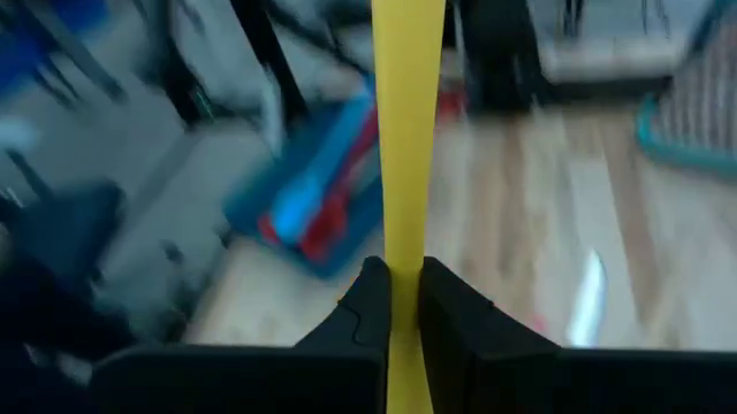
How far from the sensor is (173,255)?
5.608 ft

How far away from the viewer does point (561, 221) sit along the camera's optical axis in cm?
44.2

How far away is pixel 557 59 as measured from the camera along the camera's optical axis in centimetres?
62.7

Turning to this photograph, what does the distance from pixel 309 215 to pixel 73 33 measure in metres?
3.473

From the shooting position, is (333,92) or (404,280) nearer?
(404,280)

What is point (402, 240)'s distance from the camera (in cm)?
9.0

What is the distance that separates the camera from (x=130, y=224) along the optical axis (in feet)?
6.294

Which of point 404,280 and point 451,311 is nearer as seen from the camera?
point 451,311

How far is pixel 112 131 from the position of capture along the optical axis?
2.616 m

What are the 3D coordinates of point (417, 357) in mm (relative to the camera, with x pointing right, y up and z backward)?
(13, -40, -100)

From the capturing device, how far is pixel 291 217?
508 millimetres

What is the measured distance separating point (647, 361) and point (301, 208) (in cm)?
49.1

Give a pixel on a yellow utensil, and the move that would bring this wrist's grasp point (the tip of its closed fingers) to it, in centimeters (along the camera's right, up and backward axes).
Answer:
(410, 137), offset (-0.2, 3.4, 3.0)

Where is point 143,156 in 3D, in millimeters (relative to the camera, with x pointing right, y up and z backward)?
(-1410, 322, -2315)

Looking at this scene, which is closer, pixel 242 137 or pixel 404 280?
pixel 404 280

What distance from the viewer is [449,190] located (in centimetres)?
51.3

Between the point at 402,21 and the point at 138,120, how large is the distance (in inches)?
122.54

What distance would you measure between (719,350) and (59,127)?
3.794m
